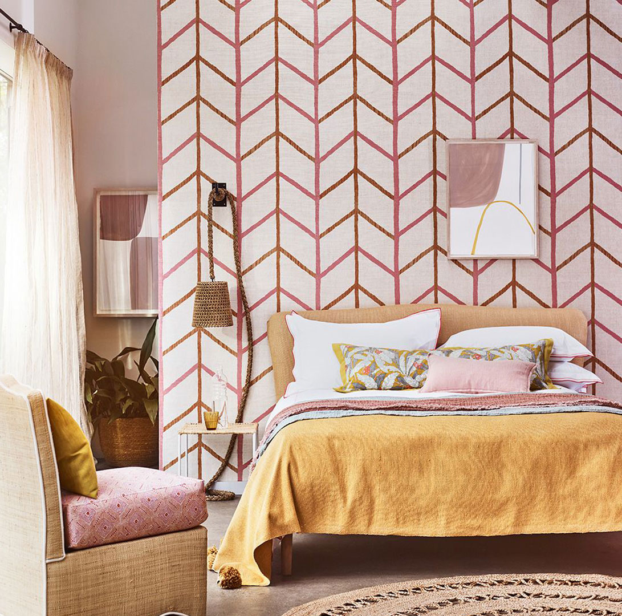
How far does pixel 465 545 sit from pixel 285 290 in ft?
5.91

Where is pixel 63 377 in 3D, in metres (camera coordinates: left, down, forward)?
(1.44, 0.40, 4.23)

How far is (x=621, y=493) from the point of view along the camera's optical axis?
2.63 metres

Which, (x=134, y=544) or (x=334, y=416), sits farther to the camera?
(x=334, y=416)

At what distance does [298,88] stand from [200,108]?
59 centimetres

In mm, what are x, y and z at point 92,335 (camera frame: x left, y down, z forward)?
(1548, 191, 5148)

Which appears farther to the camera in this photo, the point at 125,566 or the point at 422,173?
the point at 422,173

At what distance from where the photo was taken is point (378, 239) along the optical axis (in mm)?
4332

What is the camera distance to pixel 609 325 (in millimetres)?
4355

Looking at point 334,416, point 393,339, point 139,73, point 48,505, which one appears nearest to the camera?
point 48,505

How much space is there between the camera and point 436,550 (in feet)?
10.2

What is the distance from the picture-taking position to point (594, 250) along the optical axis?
4.36 metres

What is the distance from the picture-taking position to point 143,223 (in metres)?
5.14

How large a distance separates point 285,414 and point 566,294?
215 centimetres

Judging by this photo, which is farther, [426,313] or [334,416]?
[426,313]

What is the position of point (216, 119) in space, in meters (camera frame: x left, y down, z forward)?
(0.56, -1.11, 4.31)

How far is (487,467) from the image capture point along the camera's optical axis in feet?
8.55

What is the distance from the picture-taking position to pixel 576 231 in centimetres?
437

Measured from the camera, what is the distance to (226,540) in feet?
8.93

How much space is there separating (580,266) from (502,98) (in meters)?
1.11

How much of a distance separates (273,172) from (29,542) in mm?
2761

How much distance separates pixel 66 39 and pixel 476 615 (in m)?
4.41

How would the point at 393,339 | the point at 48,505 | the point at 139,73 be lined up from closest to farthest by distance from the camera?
the point at 48,505
the point at 393,339
the point at 139,73
